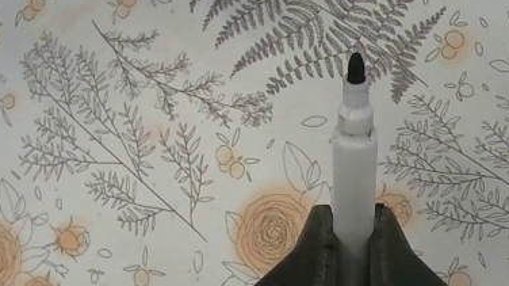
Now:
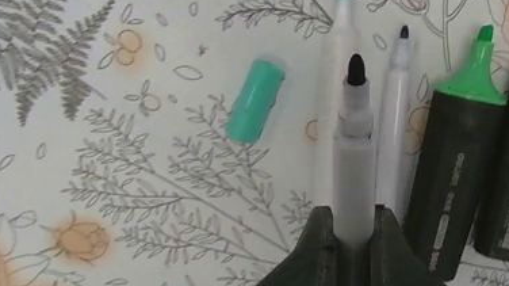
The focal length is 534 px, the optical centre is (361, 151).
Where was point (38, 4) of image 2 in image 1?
[385, 12]
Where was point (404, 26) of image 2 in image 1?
out of view
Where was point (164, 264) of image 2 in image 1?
[459, 239]
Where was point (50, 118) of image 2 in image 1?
[379, 101]
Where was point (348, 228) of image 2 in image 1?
moved
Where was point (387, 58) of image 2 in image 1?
out of view
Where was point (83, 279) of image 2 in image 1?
hidden
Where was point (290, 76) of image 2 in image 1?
out of view
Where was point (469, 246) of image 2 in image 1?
out of view
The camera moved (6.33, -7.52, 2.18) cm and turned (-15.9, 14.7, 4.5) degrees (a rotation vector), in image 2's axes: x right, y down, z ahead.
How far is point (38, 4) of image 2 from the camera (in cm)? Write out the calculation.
Match in image 1: (385, 12)
Lens distortion: small
With the camera's turn undone = (385, 12) rotated by (15.9, -14.7, -4.5) degrees = (220, -166)
Shift in x = 220 - 38 = 182 px
Pixels from centre = 220 - 361 = -141 px
Depth = (focal length · move right - pixels from centre · move ahead) / shift = (534 · 6.33 - (-141) · 2.18) / 182 = (3380.22 - (-307.38)) / 182 = 3687.6 / 182 = 20.3 cm
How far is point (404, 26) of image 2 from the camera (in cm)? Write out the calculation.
Match in image 1: out of view, so can't triangulate
Estimated depth ≈ 19.8 cm
